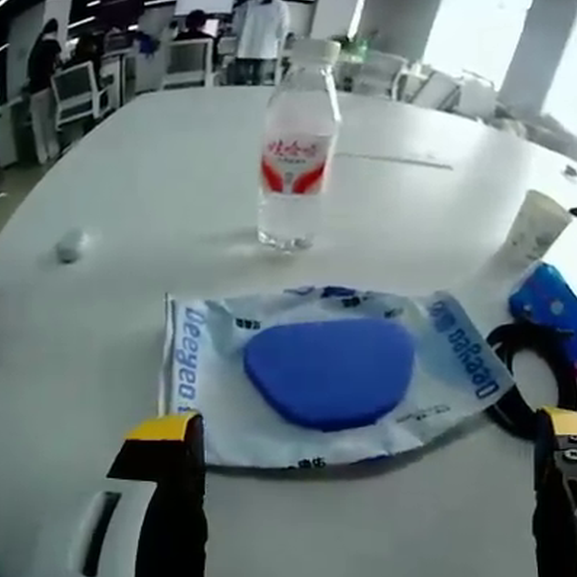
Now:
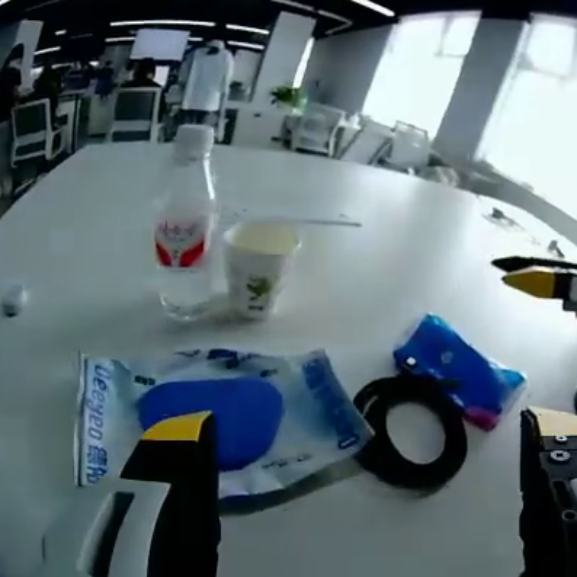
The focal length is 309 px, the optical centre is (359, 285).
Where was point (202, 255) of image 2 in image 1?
[321, 180]
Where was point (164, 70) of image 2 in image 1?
[214, 23]
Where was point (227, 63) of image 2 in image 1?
[282, 12]
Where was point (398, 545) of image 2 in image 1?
[521, 504]
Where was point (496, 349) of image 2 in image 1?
out of view
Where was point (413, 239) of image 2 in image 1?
[502, 186]
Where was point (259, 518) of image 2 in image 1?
[390, 481]
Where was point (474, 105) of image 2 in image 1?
[539, 59]
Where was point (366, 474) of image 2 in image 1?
[494, 427]
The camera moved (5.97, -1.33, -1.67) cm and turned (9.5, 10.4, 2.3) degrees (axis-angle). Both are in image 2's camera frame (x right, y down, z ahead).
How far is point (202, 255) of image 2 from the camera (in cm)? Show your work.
In image 1: (321, 180)
Lens distortion: too large to triangulate
Estimated depth ≈ 23.1 cm
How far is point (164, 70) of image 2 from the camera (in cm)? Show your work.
In image 1: (214, 23)
Lens distortion: too large to triangulate
Estimated depth ≈ 209.9 cm
